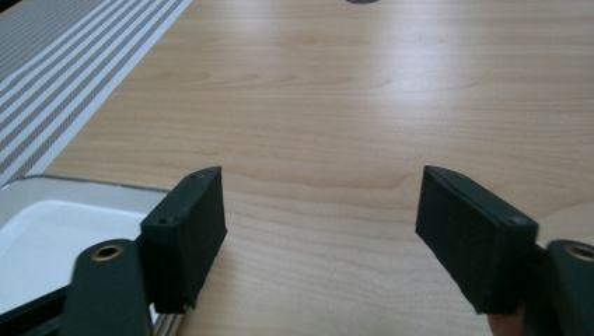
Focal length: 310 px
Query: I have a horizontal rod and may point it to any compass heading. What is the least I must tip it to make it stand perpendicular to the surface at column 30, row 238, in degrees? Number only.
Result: 86
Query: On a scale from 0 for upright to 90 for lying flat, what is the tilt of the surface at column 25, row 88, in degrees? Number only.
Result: 90
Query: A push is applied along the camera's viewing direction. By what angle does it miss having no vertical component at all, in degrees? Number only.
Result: 52
